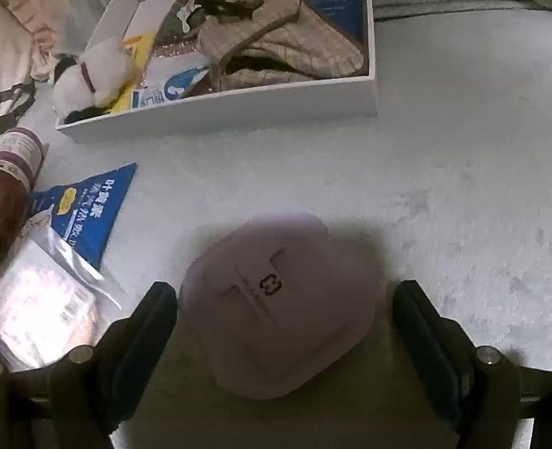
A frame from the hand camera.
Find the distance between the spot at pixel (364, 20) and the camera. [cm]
Its depth is about 19.9 centimeters.

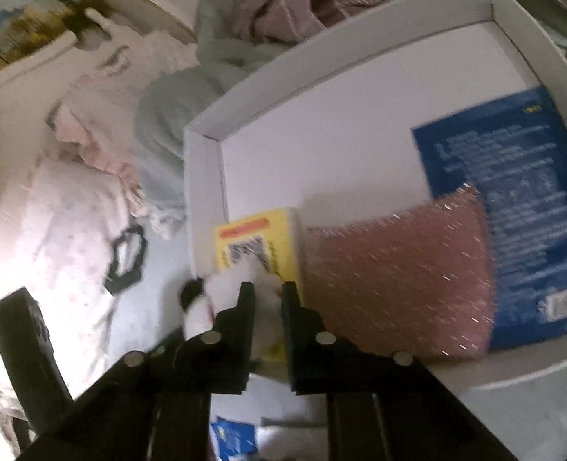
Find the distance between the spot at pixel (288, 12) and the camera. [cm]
Its depth is about 14.1 centimeters.

